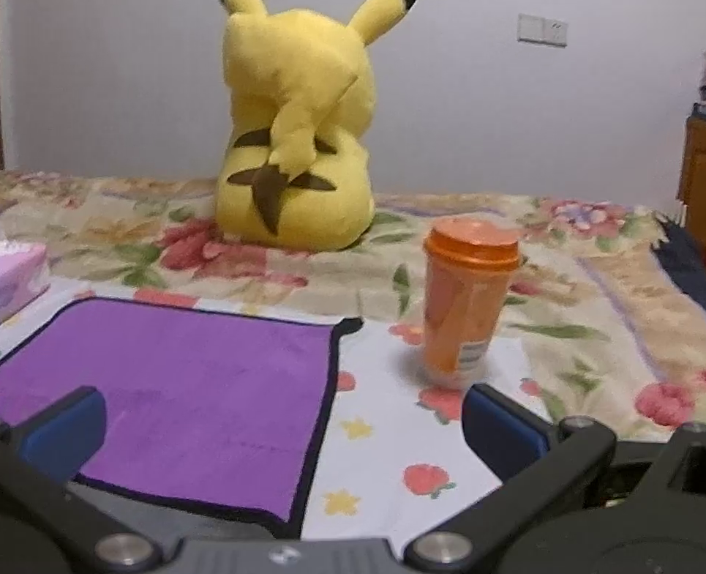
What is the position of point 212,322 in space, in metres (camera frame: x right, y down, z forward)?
(-0.140, 0.036, 0.531)

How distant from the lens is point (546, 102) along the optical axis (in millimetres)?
1652

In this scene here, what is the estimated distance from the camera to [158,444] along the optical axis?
35.5cm

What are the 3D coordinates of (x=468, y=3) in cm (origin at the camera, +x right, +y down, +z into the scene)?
(39.4, -89.9, 154.5)

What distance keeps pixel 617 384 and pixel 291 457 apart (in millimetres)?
352

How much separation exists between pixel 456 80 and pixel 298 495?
1.589 meters

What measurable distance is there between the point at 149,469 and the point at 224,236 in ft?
1.662

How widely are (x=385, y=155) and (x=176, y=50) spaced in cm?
80.0

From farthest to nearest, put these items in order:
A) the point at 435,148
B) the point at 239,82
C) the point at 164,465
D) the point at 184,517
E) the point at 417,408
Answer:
1. the point at 435,148
2. the point at 239,82
3. the point at 417,408
4. the point at 164,465
5. the point at 184,517

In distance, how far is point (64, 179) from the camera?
1017 mm

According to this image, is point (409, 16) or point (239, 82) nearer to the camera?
point (239, 82)

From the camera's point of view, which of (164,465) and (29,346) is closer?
(164,465)

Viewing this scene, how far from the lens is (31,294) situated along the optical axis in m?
0.524

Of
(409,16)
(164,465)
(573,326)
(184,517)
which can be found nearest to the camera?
(184,517)

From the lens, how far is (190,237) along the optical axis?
828 mm

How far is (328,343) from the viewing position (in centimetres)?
51.5

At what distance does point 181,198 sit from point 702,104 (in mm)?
1700

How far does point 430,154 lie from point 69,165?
1.346 meters

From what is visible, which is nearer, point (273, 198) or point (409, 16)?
point (273, 198)

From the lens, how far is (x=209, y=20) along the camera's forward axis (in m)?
1.608

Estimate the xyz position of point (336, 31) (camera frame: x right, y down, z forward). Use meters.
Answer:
(-0.017, -0.380, 0.747)

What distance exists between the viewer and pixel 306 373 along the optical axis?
463mm

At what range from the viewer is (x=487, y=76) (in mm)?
1638
